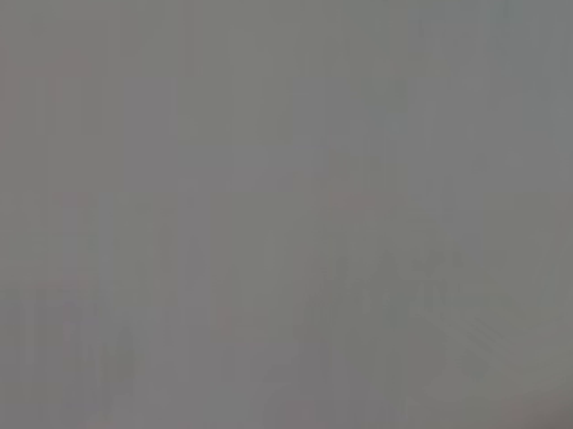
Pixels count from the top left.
Pixel <132, 117> or pixel <466, 87>: which one is nearer the camera?
Answer:
pixel <132, 117>
the depth at pixel <105, 306>? [millimeters] Number only.
Answer:
244
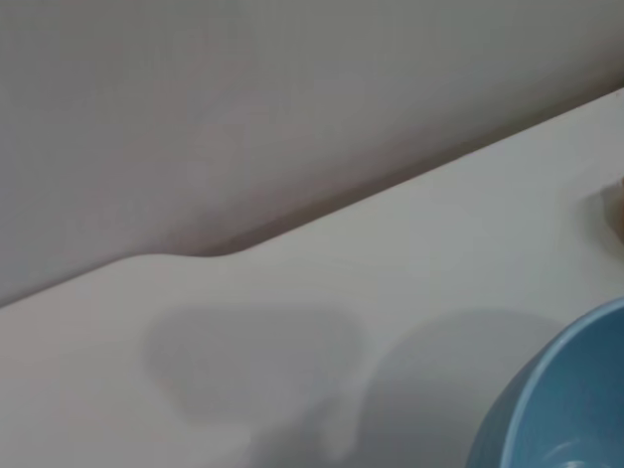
The blue bowl near <562, 405> or pixel <546, 162>: which one is nearer the camera?
Answer:
blue bowl near <562, 405>
the depth at pixel <561, 194>? [millimeters] Number only.
Answer:
352
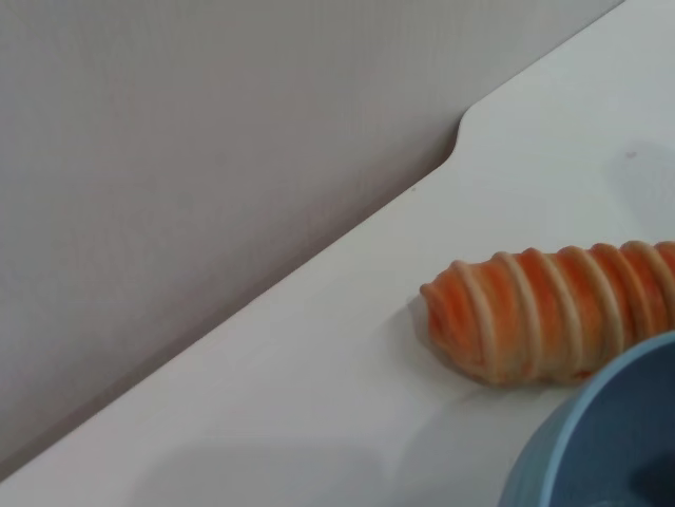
Pixel <426, 207> or the table near <264, 401>: which one is nearer the camera?
Answer:
table near <264, 401>
the depth at pixel <135, 26>? [millimeters] Number only.
Answer:
229
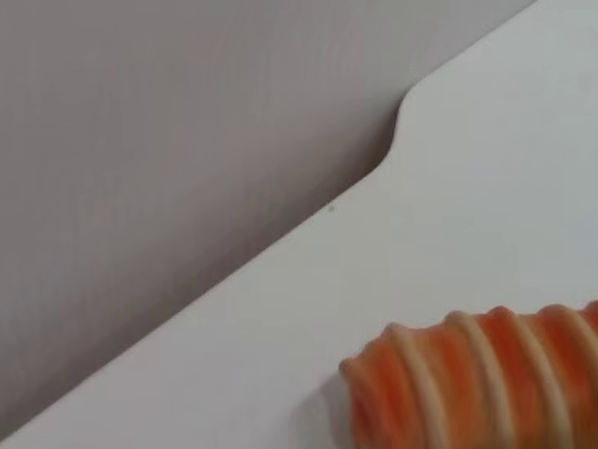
The striped orange-and-cream bread loaf near <545, 404> or pixel <225, 111>: which one is nearer the camera?
Answer:
striped orange-and-cream bread loaf near <545, 404>
the depth at pixel <383, 47>? [millimeters] Number only.
Answer:
410
